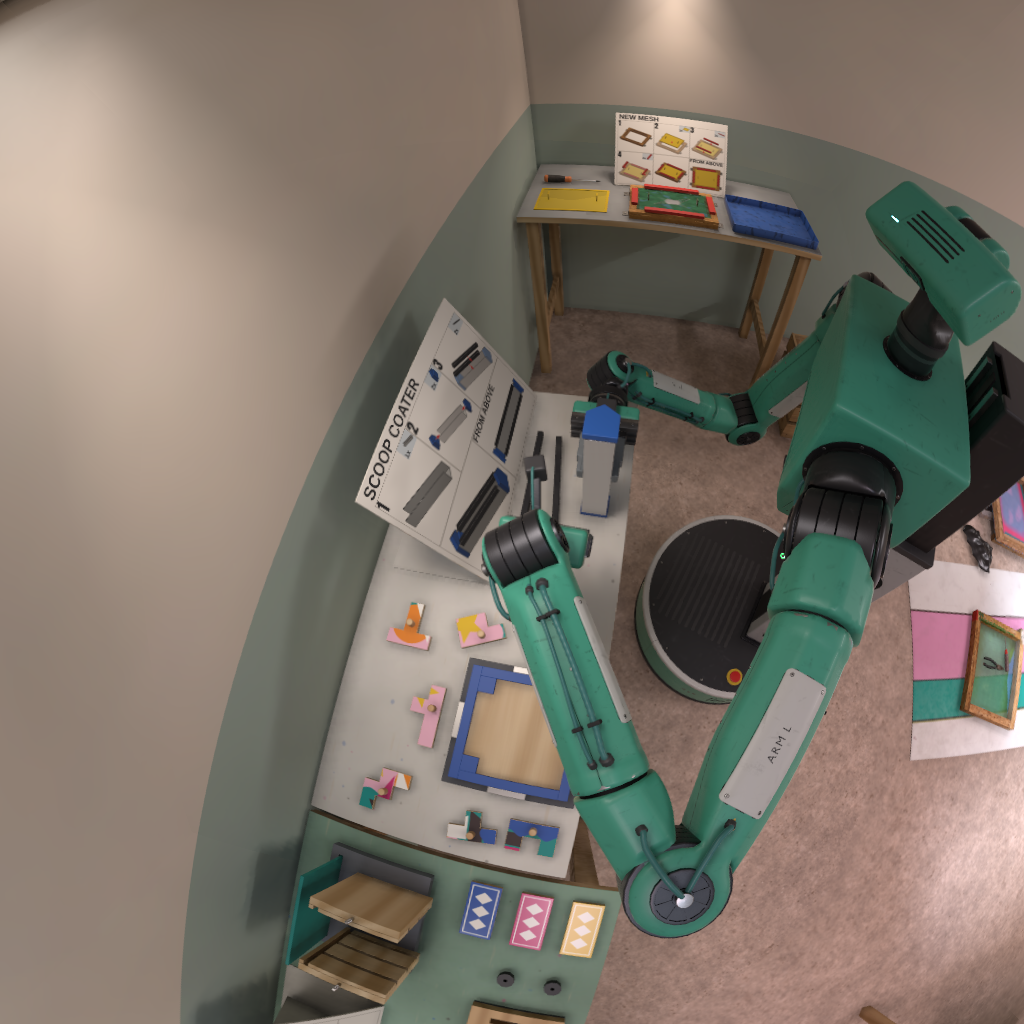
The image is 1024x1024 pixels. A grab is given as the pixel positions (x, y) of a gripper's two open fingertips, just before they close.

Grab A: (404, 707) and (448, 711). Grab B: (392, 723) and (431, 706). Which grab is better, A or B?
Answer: A

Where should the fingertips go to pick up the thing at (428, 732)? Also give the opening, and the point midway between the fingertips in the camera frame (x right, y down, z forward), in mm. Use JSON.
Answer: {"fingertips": [[405, 706], [446, 715]], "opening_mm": 71, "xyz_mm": [-140, 323, 715]}

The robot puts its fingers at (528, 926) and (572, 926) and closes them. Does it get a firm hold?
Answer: No

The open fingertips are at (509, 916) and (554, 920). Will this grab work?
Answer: Yes

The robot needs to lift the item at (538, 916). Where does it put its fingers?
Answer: [[507, 917], [554, 926]]

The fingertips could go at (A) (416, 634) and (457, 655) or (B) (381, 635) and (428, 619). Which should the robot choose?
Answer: B

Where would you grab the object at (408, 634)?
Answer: [[389, 620], [435, 633]]

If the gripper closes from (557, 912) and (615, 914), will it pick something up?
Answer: Yes

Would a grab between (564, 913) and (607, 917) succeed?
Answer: Yes

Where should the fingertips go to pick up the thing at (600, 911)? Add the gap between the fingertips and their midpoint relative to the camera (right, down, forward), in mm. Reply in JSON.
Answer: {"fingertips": [[558, 926], [606, 932]], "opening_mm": 75, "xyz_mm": [108, 642, 523]}

